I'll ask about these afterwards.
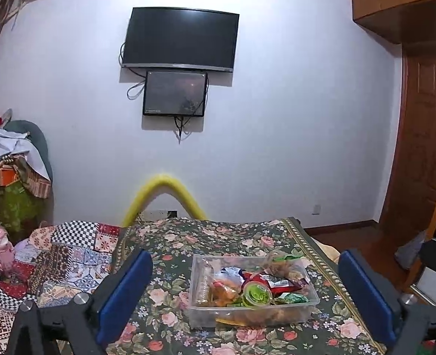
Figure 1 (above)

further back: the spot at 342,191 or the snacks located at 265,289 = the spot at 342,191
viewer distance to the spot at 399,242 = 5.5 feet
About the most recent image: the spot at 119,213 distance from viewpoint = 5.1 feet
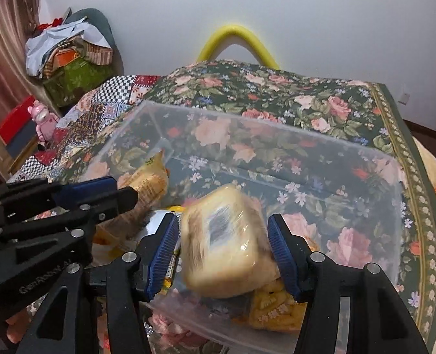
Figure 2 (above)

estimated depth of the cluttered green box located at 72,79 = 3.1 feet
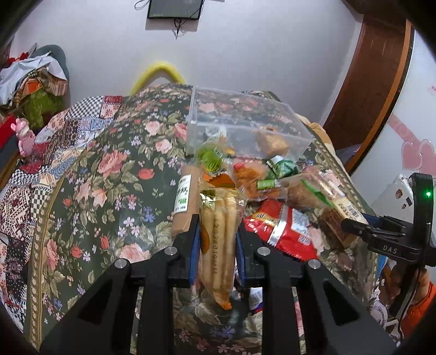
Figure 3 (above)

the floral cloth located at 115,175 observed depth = 0.8 feet
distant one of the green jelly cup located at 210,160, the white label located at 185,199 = the green jelly cup
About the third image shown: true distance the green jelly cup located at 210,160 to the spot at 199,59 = 4.3 feet
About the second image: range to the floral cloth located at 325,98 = 1.0 feet
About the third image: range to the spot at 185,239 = 0.3 feet
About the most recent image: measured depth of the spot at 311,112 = 6.2 feet
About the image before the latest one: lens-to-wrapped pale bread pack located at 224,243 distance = 0.3 feet
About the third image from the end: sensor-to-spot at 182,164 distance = 5.1 feet
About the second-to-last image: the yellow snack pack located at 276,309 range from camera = 0.4 feet
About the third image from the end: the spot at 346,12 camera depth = 4.6 feet
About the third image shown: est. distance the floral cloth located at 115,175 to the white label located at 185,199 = 0.5 feet
